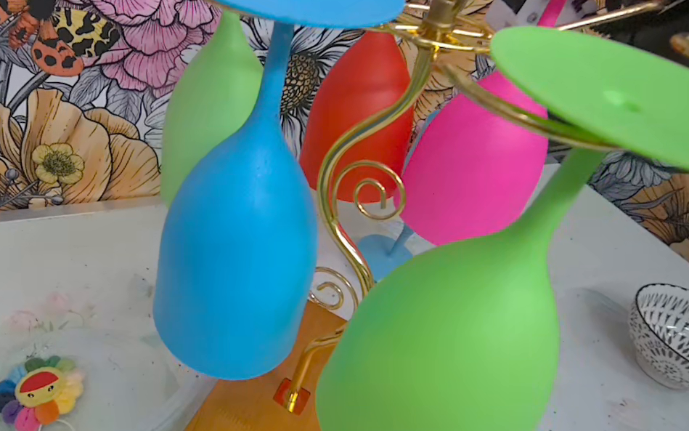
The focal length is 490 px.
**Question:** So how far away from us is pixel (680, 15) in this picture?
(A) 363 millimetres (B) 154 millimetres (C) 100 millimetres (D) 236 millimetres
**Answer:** A

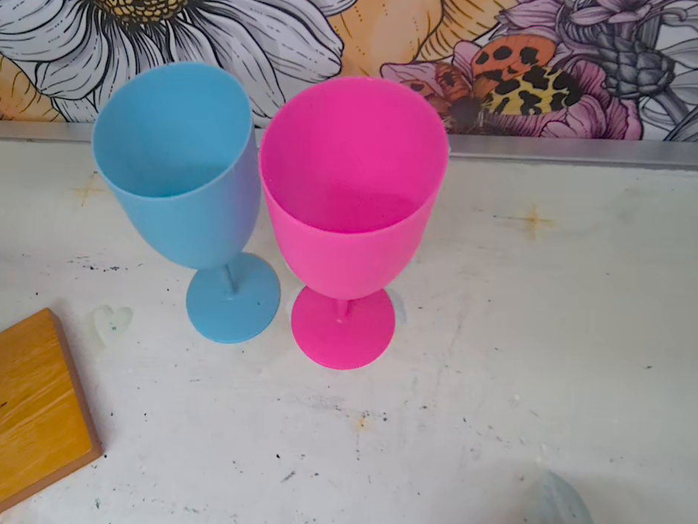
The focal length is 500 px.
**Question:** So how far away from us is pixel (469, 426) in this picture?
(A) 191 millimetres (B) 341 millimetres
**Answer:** B

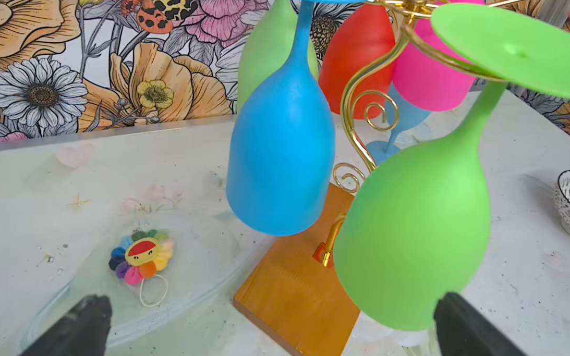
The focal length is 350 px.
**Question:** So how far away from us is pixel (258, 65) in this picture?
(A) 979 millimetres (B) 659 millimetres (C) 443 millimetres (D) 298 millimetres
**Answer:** D

